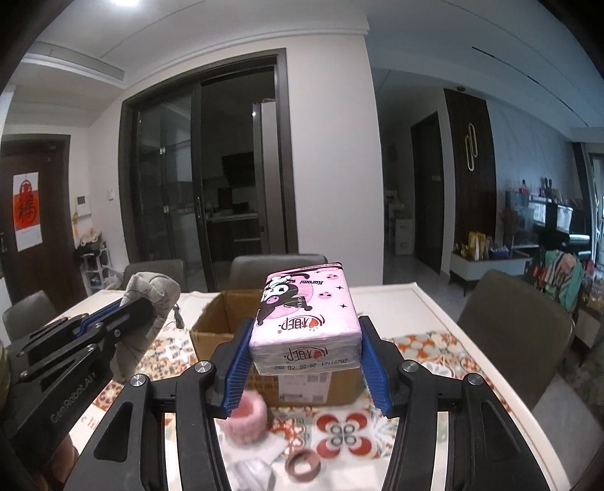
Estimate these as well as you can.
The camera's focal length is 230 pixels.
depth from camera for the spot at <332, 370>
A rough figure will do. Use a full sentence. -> Relative to the camera, the spot at <332, 370> sits at a depth of 11 cm.
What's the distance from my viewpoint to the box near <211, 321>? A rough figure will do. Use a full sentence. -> From the viewpoint of this photo, the box near <211, 321> is 36 cm away.
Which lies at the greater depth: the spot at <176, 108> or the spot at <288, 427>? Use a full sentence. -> Comparing the spot at <288, 427> and the spot at <176, 108>, the more distant object is the spot at <176, 108>.
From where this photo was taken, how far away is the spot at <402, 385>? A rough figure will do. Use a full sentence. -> Looking through the camera, the spot at <402, 385> is about 7 cm away.
